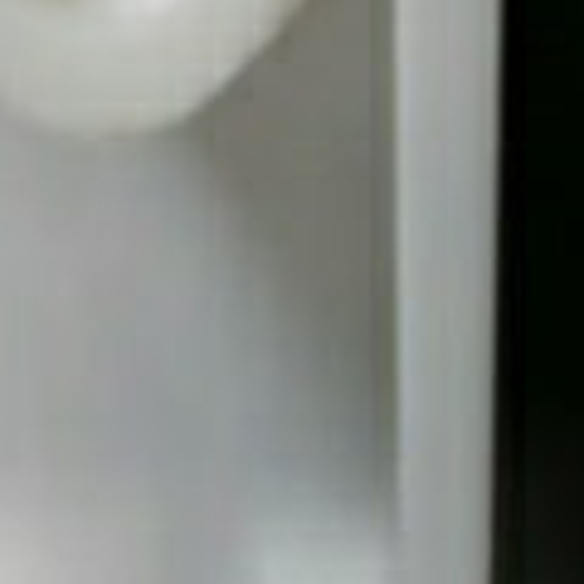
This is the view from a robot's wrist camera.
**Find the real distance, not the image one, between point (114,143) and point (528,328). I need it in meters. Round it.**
Approx. 0.05 m.

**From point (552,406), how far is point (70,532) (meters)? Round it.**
Approx. 0.06 m.

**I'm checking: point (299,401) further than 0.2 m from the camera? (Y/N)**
N.

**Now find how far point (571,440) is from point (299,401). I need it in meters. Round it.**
Approx. 0.03 m.

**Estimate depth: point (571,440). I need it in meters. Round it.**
Approx. 0.08 m.

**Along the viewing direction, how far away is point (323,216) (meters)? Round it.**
Approx. 0.08 m.

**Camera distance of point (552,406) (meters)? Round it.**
Approx. 0.08 m.

